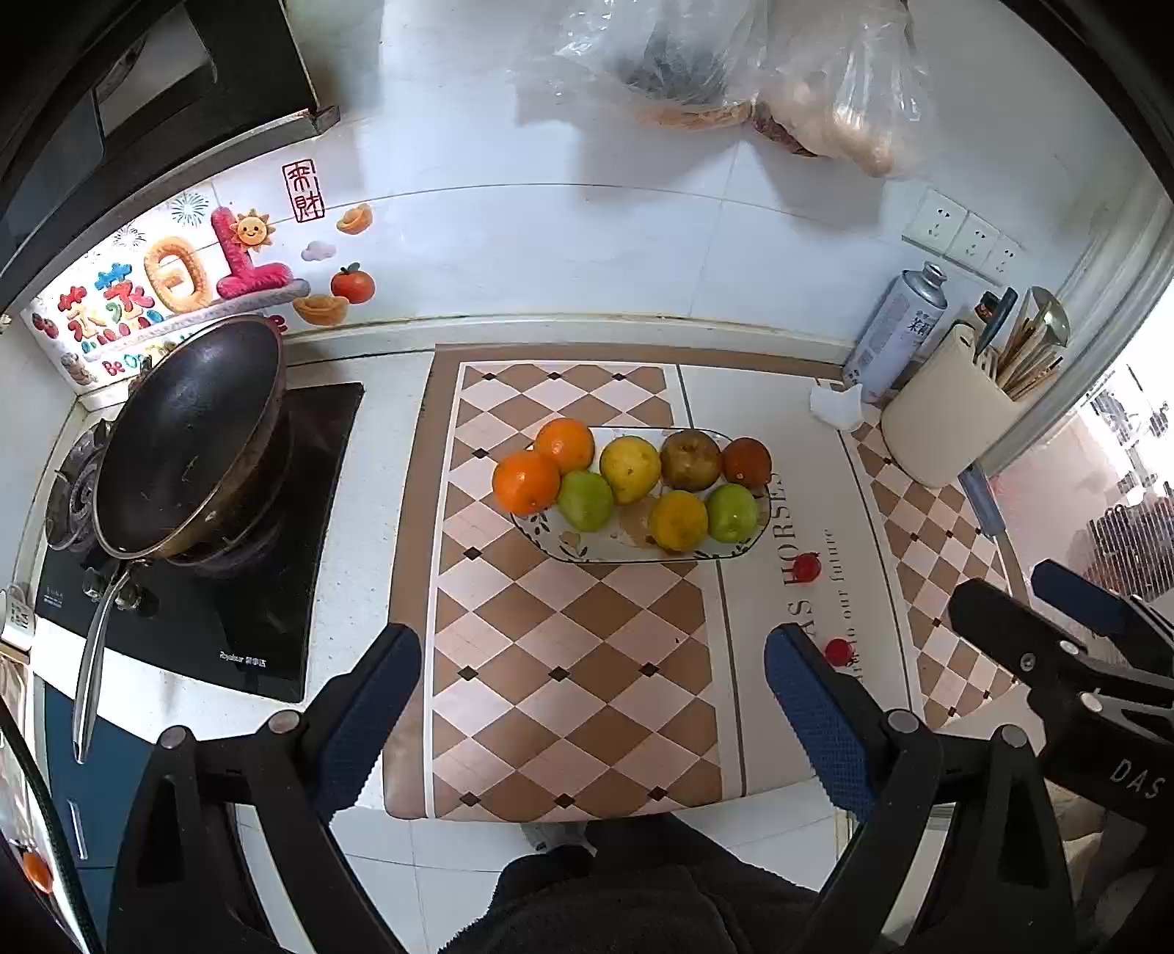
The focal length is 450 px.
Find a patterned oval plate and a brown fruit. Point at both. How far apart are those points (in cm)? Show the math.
Patterned oval plate: at (579, 547), depth: about 43.8 cm
Brown fruit: at (690, 459), depth: about 43.7 cm
Difference in the image plane: about 14.0 cm
Depth difference = 43.8 - 43.7 = 0.1 cm
Total distance = sqrt(difference in the image plane^2 + depth difference^2) = sqrt(14.0^2 + 0.1^2) = 14.0 cm
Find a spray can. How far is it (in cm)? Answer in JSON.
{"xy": [894, 330], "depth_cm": 48.2}
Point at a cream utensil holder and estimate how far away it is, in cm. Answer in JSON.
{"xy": [946, 410], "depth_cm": 43.7}
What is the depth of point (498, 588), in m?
0.42
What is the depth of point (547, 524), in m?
0.45
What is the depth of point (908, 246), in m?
0.43
